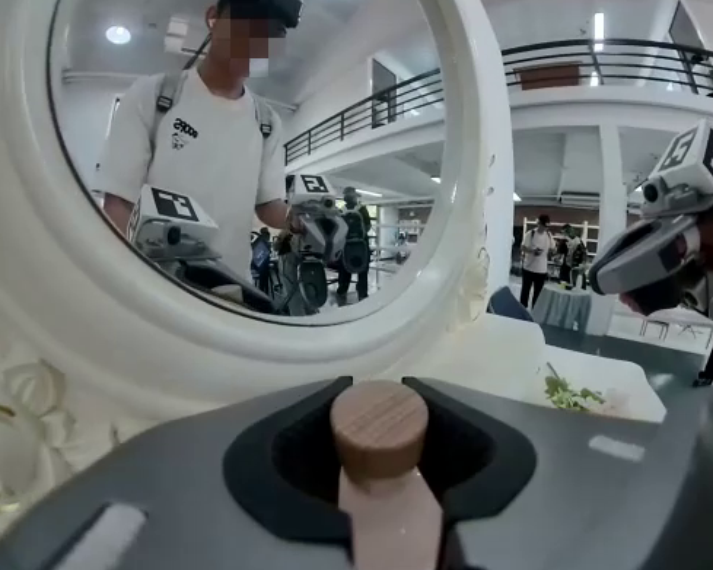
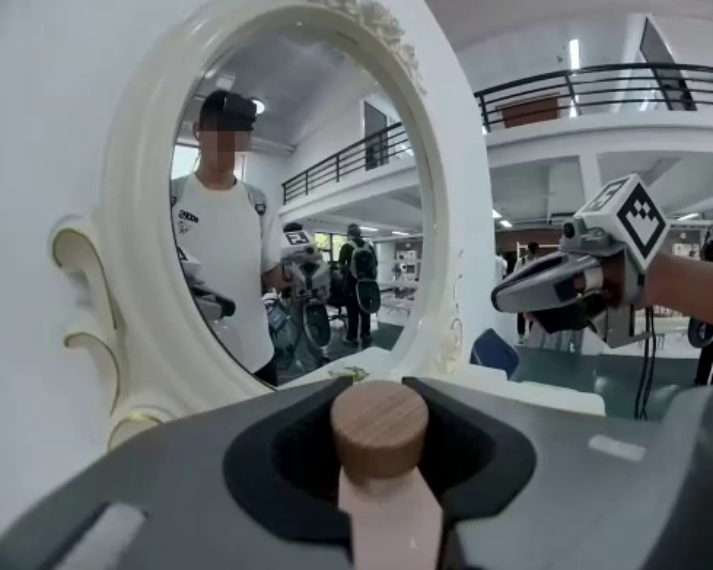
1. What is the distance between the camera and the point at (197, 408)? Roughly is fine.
14 centimeters
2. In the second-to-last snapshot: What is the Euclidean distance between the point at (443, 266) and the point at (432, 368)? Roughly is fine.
14 centimeters
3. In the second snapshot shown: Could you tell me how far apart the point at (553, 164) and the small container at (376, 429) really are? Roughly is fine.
350 centimeters
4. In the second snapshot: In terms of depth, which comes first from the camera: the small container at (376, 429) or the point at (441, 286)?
the small container at (376, 429)
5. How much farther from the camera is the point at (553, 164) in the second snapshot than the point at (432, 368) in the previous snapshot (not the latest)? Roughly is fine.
168 centimeters
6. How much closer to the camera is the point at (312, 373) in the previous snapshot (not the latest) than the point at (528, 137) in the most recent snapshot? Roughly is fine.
179 centimeters
